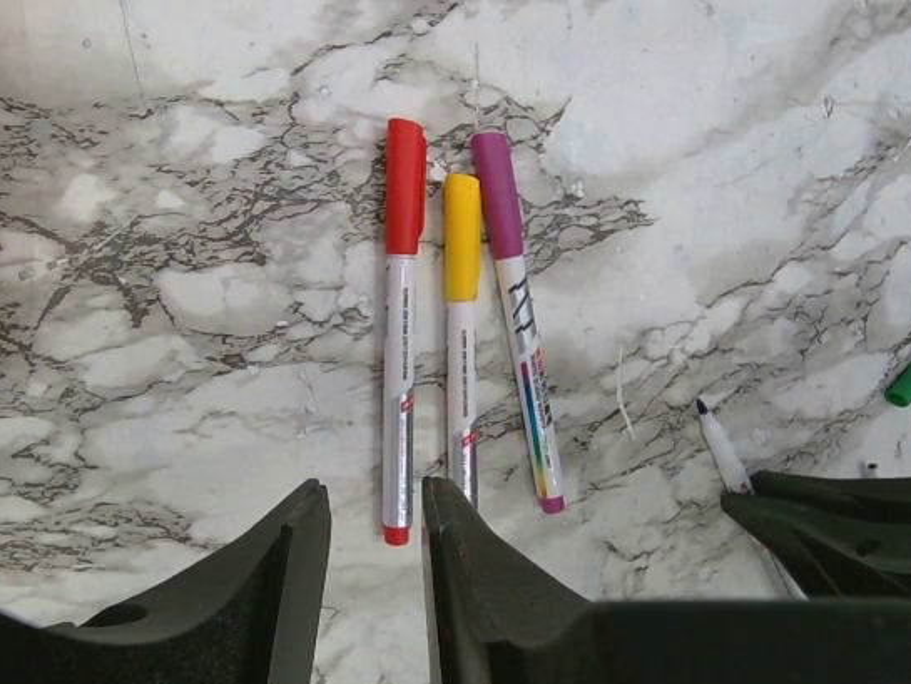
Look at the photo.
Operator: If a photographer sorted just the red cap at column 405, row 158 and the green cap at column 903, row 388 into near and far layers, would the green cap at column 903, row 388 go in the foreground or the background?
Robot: the background
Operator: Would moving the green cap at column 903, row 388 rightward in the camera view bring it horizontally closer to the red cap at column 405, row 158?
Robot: no
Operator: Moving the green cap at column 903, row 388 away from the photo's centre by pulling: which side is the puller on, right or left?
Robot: right
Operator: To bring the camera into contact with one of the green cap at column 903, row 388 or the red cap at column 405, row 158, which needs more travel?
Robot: the green cap
